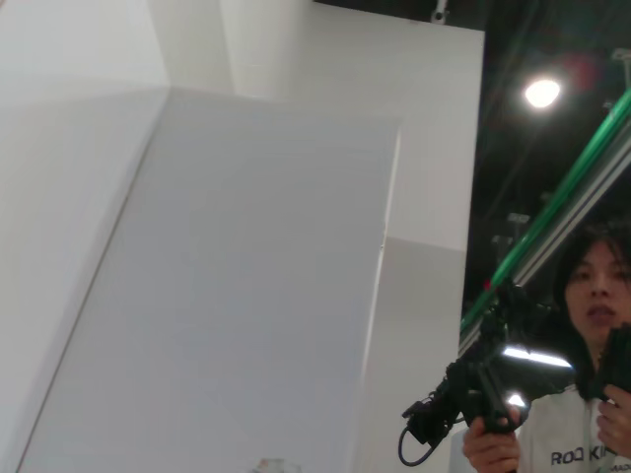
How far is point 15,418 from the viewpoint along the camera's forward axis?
0.697 meters

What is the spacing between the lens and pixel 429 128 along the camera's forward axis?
2.324m

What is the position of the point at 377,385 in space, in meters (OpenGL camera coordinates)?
(0.211, -0.455, -1.875)

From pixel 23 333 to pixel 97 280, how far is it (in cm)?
16.4

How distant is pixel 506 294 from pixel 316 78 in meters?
1.404

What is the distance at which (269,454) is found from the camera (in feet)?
2.406

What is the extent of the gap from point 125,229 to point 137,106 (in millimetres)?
181

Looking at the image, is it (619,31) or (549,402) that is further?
(619,31)

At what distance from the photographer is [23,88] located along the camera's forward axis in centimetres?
59.6

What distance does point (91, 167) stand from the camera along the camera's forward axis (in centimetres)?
77.4

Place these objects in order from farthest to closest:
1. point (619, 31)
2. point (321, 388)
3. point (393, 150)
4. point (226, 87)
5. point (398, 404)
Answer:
1. point (619, 31)
2. point (398, 404)
3. point (226, 87)
4. point (393, 150)
5. point (321, 388)

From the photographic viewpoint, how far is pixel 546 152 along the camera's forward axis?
4477 mm

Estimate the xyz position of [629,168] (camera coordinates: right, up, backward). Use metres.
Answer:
(1.834, 0.412, -3.477)

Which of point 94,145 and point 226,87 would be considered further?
point 226,87

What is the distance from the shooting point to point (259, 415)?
2.474 feet

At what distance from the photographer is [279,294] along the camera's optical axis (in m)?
0.828

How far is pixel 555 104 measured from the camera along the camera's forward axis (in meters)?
4.023

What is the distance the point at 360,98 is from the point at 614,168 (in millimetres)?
1908

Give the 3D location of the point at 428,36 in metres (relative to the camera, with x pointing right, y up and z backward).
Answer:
(0.499, 0.853, -2.538)

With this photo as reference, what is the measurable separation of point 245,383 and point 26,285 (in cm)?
28.6

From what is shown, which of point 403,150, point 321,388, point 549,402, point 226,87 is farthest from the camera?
point 403,150

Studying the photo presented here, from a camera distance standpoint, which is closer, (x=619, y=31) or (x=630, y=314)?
(x=630, y=314)

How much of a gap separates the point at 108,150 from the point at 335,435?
478mm
